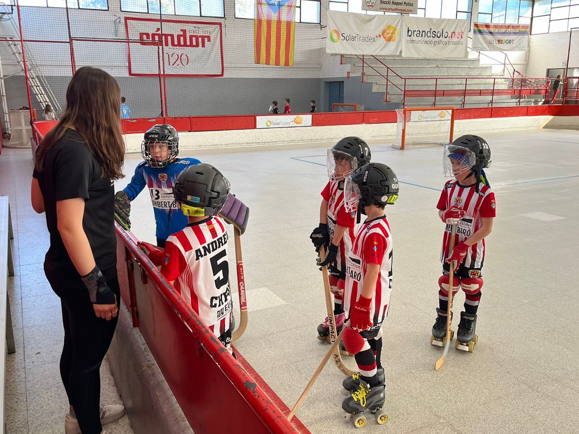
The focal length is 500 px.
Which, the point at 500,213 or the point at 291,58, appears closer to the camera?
the point at 500,213

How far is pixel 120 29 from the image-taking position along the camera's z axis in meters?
22.0

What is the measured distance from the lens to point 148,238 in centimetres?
665

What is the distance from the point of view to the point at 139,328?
308 cm

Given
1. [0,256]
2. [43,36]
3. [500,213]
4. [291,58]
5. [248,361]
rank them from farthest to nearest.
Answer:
[291,58]
[43,36]
[500,213]
[0,256]
[248,361]

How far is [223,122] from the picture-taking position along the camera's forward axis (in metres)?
17.5

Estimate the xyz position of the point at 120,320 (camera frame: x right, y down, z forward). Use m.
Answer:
(-1.14, 0.70, 3.33)

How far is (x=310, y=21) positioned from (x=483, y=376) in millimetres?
25188

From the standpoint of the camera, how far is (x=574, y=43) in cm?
3025

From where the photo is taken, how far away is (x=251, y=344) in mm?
3888

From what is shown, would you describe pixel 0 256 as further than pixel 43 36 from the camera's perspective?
No

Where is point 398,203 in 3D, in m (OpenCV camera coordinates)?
(1.92, -0.24, 8.85)

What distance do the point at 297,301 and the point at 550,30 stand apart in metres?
34.2

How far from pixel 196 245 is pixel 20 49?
21627mm

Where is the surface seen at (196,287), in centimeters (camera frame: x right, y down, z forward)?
(-46, 35, 247)

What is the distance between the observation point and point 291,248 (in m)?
6.31

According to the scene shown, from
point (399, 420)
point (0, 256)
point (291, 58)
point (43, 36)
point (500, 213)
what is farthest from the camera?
point (291, 58)

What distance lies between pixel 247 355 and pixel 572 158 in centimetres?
1344

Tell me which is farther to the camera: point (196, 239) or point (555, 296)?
point (555, 296)

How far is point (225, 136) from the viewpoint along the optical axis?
1755 centimetres

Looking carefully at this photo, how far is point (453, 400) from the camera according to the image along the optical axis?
3230 mm

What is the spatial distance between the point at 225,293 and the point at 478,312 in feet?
9.27

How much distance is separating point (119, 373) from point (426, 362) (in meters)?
2.18
